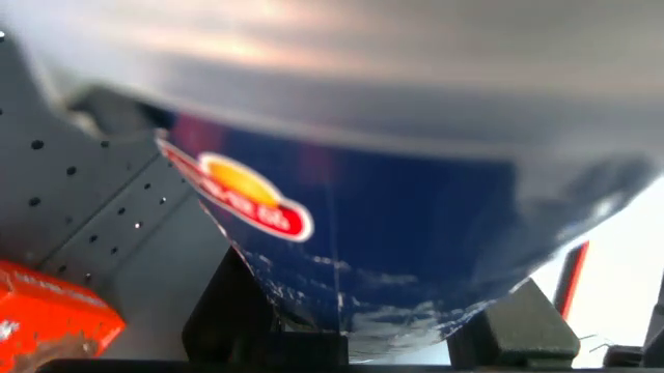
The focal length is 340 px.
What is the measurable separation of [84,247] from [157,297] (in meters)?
0.062

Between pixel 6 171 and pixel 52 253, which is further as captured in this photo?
pixel 52 253

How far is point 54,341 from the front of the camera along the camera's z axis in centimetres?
19.7

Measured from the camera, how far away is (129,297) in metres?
0.255

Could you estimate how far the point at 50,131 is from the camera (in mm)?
186

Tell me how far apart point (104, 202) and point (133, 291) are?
7.3 cm

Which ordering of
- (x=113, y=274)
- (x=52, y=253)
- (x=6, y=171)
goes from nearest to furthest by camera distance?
(x=6, y=171) < (x=52, y=253) < (x=113, y=274)

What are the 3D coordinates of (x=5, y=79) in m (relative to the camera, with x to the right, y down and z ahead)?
(-0.158, -0.054, 0.161)

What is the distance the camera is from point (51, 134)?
0.187 m

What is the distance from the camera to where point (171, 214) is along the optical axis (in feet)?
0.944

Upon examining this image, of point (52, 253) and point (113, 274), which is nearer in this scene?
point (52, 253)

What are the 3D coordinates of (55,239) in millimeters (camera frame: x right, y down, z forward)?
(-180, 31, 216)

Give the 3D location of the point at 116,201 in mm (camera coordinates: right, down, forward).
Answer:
(-155, 7, 240)

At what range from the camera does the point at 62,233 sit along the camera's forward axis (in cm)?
21.8

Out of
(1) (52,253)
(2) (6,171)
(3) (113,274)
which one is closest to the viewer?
(2) (6,171)

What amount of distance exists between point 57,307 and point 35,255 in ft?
0.153

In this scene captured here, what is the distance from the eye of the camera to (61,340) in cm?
20.1

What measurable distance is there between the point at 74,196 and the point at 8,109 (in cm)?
6.4

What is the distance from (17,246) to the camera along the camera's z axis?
19.8 cm

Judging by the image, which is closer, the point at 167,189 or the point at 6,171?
the point at 6,171

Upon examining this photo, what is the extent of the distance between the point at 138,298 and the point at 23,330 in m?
0.081

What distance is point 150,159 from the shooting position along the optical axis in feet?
0.820
